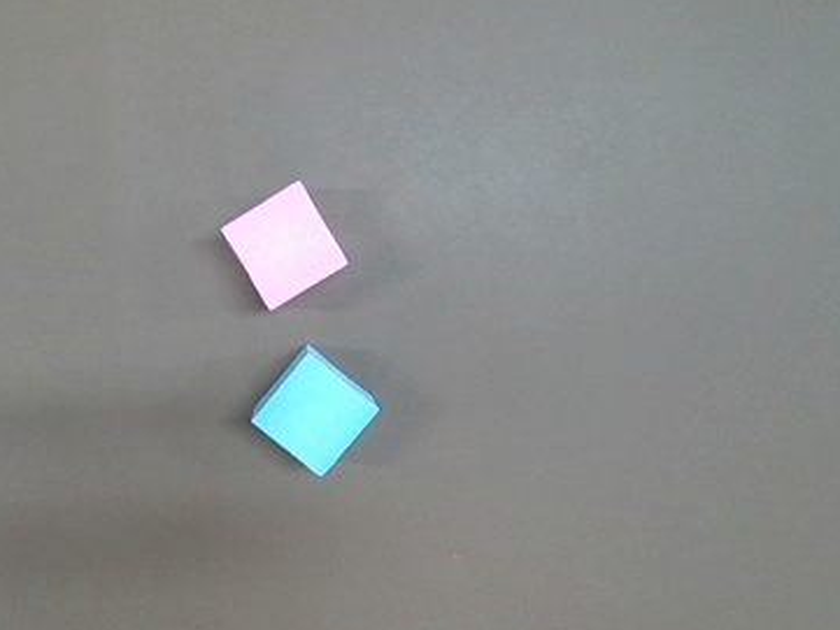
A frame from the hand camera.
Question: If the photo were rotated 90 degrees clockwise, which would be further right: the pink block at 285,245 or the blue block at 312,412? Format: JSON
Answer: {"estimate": "the pink block"}

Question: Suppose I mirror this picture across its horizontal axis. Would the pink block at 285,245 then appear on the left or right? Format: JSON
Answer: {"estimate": "left"}

